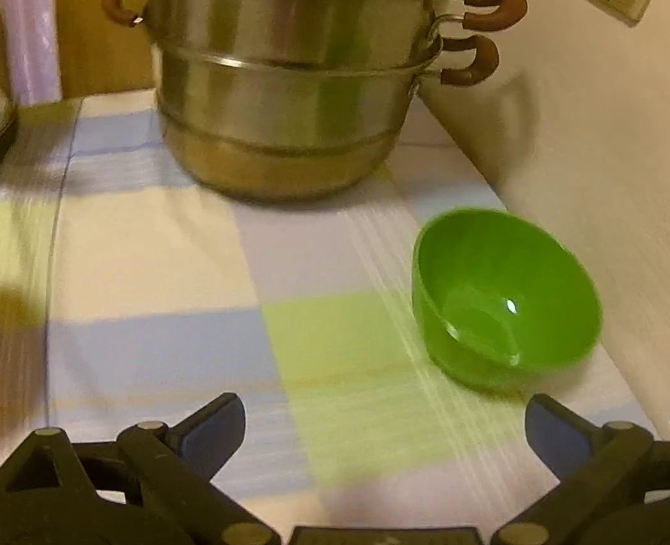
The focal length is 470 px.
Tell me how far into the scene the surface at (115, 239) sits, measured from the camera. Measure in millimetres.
386

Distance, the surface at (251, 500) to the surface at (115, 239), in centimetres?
25.0

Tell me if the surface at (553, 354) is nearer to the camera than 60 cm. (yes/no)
yes

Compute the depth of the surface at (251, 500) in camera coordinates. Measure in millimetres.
267

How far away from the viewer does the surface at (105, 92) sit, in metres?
0.540

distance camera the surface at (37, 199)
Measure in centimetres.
40.1

